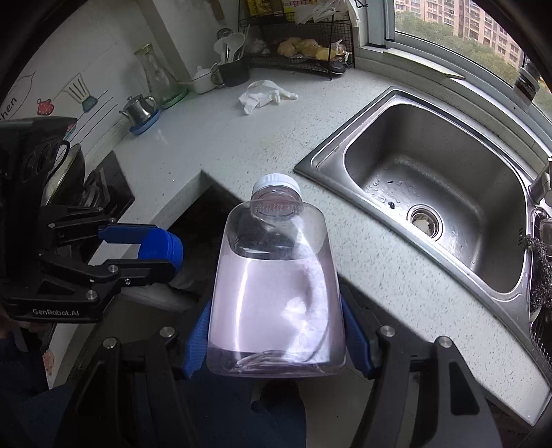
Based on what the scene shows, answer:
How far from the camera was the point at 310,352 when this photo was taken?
9.4cm

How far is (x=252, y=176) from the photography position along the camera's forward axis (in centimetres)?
32.4

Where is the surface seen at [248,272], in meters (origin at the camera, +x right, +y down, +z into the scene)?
(-0.017, 0.022, 0.120)

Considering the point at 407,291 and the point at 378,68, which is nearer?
the point at 407,291

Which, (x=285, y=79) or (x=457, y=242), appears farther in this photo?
(x=285, y=79)

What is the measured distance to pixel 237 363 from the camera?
0.292ft

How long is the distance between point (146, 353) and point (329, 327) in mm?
88

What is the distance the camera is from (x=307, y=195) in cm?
28.8

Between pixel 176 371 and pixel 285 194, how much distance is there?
0.431 ft

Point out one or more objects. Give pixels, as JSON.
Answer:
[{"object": "clear bottle", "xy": [276, 289]}]

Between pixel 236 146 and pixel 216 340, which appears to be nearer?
pixel 216 340

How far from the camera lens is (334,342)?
0.10 meters

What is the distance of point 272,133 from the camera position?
14.34 inches

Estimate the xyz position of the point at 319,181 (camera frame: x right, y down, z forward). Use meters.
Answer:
(0.059, -0.076, 0.292)

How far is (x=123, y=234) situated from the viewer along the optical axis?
155 mm

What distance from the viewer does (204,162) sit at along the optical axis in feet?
1.21

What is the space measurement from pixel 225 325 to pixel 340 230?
0.20 m

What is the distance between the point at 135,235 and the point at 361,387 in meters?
1.03
